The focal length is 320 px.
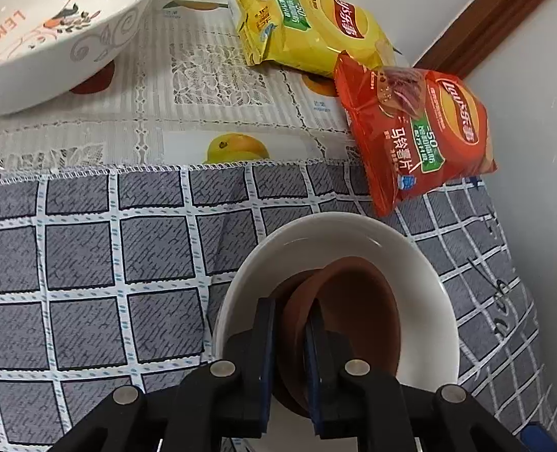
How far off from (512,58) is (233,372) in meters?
0.529

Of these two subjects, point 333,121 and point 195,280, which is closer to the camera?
point 195,280

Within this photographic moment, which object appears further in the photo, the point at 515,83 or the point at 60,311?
the point at 515,83

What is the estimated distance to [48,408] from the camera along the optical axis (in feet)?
0.330

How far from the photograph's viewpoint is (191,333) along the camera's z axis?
0.476ft

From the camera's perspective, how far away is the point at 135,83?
0.193m

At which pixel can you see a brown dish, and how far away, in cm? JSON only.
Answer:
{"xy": [353, 312], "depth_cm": 13.2}

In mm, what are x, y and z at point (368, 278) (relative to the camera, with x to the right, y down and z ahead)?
(38, 22, 128)

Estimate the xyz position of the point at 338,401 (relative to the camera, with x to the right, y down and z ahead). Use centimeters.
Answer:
(1.5, 4.3, 6.8)

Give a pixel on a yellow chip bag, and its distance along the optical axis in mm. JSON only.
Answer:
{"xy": [311, 26], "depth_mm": 221}

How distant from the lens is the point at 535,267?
0.354 meters

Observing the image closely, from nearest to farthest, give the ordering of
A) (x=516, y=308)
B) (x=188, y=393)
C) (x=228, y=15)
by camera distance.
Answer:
(x=188, y=393)
(x=516, y=308)
(x=228, y=15)

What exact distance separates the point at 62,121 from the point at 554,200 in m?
0.550

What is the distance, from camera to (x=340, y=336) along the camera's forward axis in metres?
0.094

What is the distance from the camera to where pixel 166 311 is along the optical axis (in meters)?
0.144

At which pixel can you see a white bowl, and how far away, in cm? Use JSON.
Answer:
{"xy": [424, 277], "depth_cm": 14.8}

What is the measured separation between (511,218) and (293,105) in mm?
384

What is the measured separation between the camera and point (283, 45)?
0.217m

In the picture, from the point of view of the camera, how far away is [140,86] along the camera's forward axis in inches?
7.62

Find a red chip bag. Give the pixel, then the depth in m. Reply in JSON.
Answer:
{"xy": [419, 128], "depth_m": 0.205}
